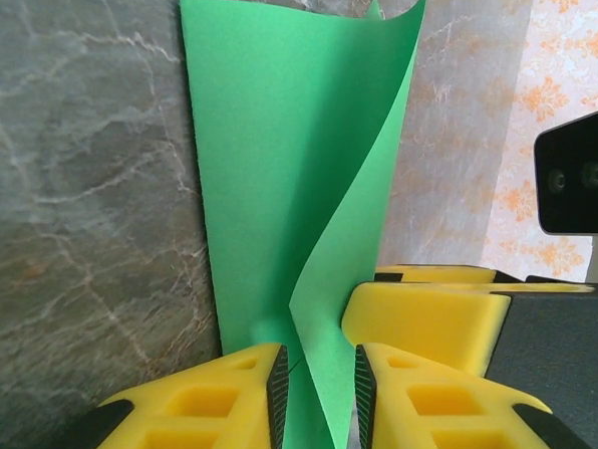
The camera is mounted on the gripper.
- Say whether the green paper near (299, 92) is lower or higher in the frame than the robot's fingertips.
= higher
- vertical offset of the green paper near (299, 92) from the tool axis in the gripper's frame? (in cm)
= up 5.8
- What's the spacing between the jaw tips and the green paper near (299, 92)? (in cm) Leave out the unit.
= 6.3
